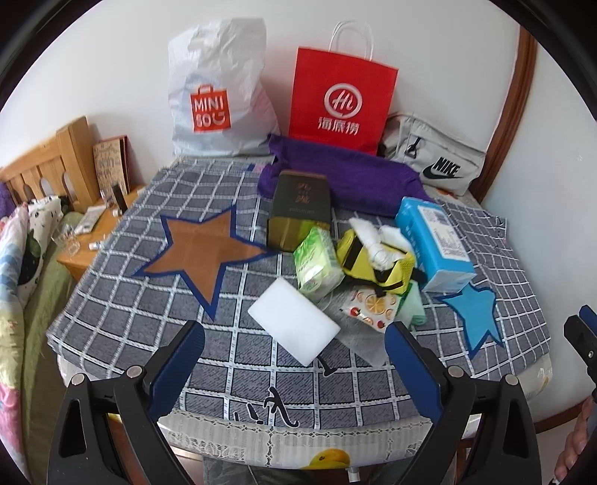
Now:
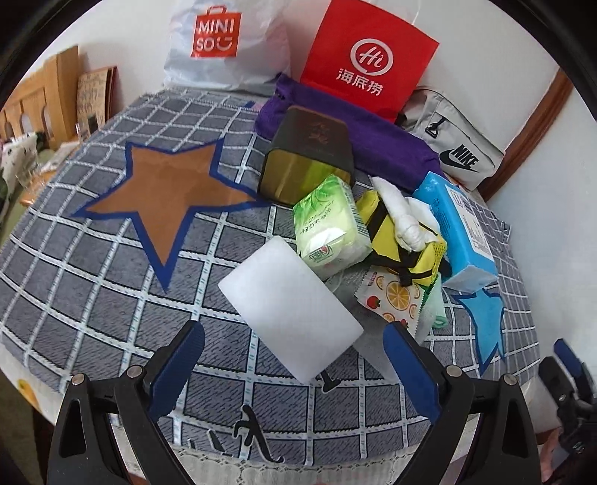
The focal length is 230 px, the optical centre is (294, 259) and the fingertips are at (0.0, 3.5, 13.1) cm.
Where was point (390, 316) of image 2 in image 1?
[369, 320]
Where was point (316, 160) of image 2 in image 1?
[303, 218]
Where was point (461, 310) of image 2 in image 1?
[444, 308]
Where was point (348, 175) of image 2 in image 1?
[327, 224]
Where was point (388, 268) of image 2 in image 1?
[367, 285]
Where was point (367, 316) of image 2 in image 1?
[354, 322]
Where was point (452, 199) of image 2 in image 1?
[424, 217]
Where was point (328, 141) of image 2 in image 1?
[310, 200]
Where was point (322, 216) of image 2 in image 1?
[310, 259]
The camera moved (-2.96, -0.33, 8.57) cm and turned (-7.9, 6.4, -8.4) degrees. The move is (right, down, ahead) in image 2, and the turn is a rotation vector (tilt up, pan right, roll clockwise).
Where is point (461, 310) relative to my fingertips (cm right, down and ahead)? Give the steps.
Match in image 1: (444, 308)
Lens distortion: too large to triangulate
Depth by eye ≈ 22.3 cm
Right of the camera ≈ 20.6 cm
Down from the camera ≈ 6.3 cm
Offset = (right, down, depth) − fingertips = (20.6, 6.3, 22.3) − (0.0, 3.5, 13.1) = (20.6, 2.8, 9.2) cm
Would the fingertips close on that exact spot? no
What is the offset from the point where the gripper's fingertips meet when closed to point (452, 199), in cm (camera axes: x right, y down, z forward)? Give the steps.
Match in image 1: (424, 217)
Lens distortion: too large to triangulate
Depth by eye ≈ 24.8 cm
Right of the camera ≈ 21.2 cm
Down from the camera ≈ -8.1 cm
Offset = (right, down, depth) − fingertips = (21.2, -8.1, 24.8) − (0.0, 3.5, 13.1) = (21.2, -11.6, 11.7) cm
Would the fingertips close on that exact spot? no
